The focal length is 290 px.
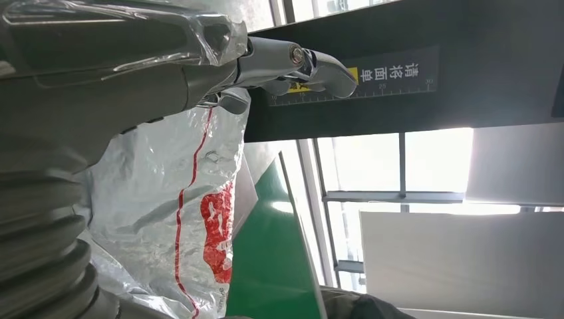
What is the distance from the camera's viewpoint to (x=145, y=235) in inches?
9.14

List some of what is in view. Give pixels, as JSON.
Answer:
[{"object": "package", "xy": [179, 218]}]

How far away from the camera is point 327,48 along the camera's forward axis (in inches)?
11.75

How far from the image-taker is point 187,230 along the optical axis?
253mm
